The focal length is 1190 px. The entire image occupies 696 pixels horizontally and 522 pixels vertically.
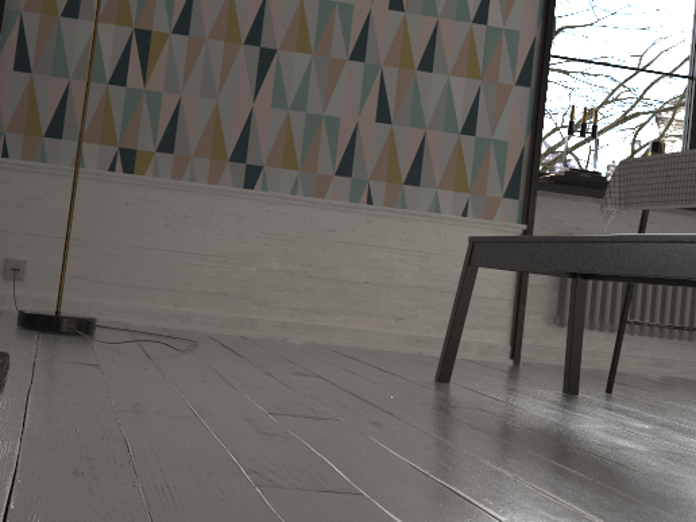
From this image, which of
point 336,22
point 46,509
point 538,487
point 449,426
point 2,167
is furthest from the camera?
point 336,22

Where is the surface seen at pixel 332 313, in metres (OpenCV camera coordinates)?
(-0.07, 0.22, 4.99)

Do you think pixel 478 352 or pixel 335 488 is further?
pixel 478 352

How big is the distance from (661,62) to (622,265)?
38.4 metres

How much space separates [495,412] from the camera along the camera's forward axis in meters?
3.02

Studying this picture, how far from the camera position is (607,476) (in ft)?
6.98

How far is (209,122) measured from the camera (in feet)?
15.9

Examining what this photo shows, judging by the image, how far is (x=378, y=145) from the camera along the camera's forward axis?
16.5 ft

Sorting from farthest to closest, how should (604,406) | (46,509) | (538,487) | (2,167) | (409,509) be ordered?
(2,167)
(604,406)
(538,487)
(409,509)
(46,509)

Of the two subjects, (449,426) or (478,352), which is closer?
(449,426)

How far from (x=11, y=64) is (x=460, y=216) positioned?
1969 mm

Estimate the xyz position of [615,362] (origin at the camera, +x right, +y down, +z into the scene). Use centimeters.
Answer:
(89, 33, 404)

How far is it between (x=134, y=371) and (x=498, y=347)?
2480 mm

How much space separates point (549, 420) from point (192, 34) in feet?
8.32

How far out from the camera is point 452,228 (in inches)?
201

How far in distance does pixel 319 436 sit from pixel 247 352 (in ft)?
5.85

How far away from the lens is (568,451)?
2.43 m

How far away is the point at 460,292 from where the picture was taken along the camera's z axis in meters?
3.70

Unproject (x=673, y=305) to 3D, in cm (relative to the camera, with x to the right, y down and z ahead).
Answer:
(150, 20, 560)

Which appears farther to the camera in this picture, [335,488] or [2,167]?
[2,167]

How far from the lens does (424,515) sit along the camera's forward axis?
1.58m

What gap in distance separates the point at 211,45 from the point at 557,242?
226 centimetres

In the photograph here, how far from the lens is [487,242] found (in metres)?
3.56
